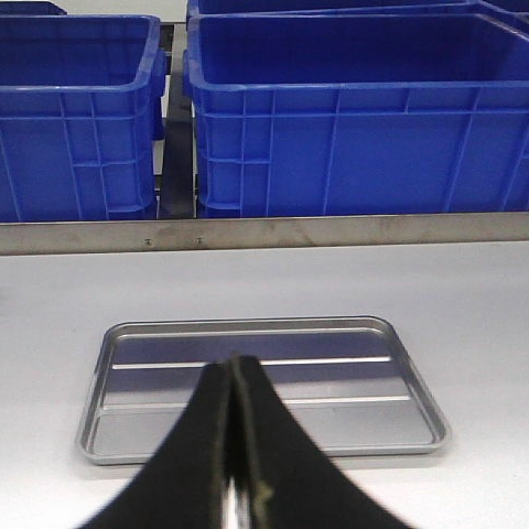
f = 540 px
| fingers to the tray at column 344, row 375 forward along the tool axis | 25.3 cm |
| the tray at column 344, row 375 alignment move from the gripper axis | 8.7 cm to the right, 15.9 cm down |
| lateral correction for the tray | right |
